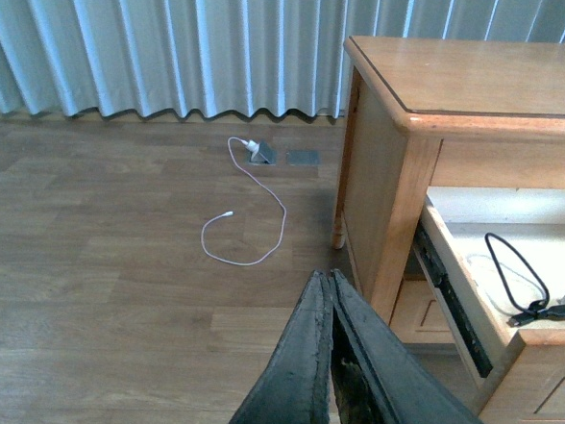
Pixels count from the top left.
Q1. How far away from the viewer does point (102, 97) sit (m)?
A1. 1.659 metres

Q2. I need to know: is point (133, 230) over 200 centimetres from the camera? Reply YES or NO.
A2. NO

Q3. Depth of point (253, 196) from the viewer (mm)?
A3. 1232 millimetres

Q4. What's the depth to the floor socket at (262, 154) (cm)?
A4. 144.4 centimetres

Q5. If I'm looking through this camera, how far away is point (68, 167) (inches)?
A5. 54.2 inches

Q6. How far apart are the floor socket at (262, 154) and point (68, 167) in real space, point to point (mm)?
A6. 704 millimetres

